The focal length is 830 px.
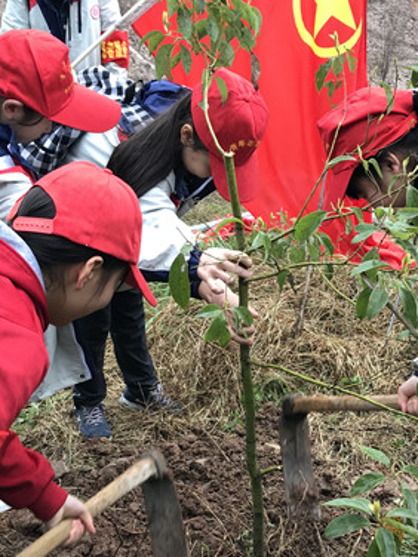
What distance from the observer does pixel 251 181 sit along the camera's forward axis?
271cm

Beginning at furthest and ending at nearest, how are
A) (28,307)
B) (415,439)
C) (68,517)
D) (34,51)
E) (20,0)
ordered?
(20,0) → (415,439) → (34,51) → (68,517) → (28,307)

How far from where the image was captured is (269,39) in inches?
163

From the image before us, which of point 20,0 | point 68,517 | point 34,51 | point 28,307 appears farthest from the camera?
point 20,0

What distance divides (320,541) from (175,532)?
0.46m

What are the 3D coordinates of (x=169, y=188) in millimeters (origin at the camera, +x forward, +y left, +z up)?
(2801, 130, 293)

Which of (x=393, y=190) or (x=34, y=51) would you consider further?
(x=34, y=51)

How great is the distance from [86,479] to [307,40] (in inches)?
95.0

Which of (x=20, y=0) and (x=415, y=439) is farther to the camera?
(x=20, y=0)

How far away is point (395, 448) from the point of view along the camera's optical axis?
117 inches

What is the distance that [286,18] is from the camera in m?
4.10

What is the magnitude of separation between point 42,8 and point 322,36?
4.43ft

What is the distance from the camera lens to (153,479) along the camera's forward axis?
228cm

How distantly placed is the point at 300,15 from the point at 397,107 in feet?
7.32

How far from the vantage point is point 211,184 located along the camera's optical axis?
117 inches

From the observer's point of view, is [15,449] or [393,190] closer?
[15,449]

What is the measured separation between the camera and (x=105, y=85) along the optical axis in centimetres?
333

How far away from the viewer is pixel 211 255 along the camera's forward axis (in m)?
2.25

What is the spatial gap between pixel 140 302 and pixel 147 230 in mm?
559

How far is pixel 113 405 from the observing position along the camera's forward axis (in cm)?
339

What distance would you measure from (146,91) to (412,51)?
4.20 meters

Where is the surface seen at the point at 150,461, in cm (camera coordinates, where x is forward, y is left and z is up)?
(224, 16, -50)

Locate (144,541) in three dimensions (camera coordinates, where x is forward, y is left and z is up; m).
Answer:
(2.56, 0.20, -0.83)
